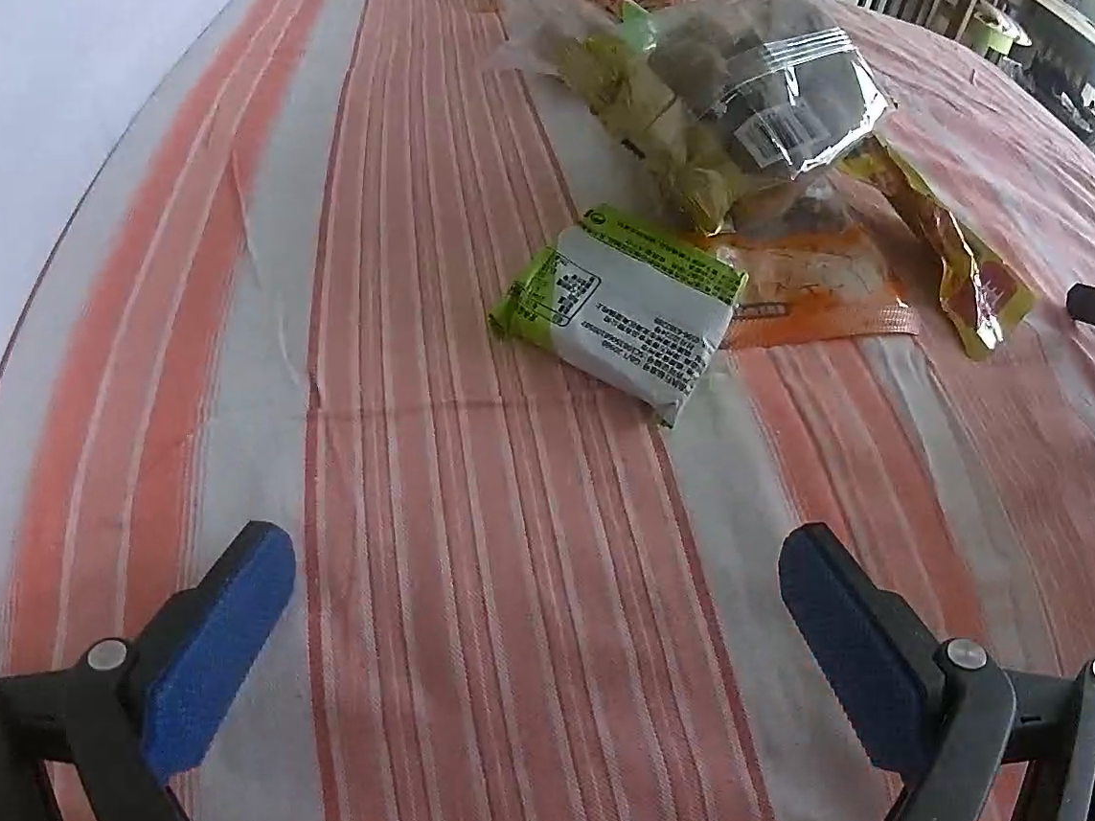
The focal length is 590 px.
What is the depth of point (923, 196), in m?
0.20
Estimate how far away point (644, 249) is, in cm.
15.8
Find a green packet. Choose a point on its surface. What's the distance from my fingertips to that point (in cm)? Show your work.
Where the fingertips would meet: pixel (534, 513), depth: about 13.1 cm
Green packet: pixel (630, 304), depth: about 14.8 cm
Ahead = object depth - fingertip depth = 14.8 - 13.1 = 1.7 cm
Right of the fingertips: about 2.4 cm
Down from the fingertips: about -4.9 cm
Total distance = sqrt(ahead^2 + right^2 + down^2) = sqrt(1.7^2 + 2.4^2 + (-4.9)^2) = 5.7 cm
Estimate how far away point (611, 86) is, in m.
0.15
